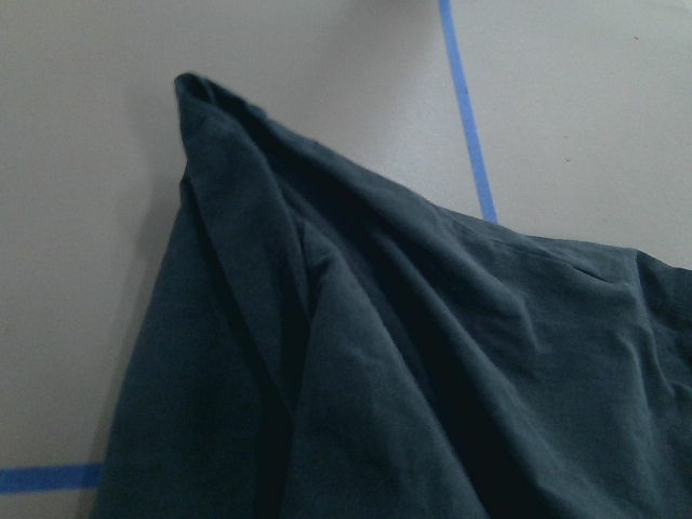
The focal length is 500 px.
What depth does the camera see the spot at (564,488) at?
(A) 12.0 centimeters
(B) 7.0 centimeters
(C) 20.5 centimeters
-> C
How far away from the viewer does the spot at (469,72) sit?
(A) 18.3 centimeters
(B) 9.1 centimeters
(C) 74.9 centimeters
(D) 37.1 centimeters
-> D
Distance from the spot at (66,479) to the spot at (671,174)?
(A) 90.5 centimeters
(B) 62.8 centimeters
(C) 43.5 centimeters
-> C
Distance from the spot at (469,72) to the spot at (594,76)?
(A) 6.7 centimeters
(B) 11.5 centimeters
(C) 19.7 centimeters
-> B
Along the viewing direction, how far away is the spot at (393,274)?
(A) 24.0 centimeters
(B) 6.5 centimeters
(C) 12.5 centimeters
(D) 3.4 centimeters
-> A
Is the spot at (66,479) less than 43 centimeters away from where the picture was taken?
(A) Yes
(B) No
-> A
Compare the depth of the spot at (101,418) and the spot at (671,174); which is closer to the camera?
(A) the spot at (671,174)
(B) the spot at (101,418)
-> B
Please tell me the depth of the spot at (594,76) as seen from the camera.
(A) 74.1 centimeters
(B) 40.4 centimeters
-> B
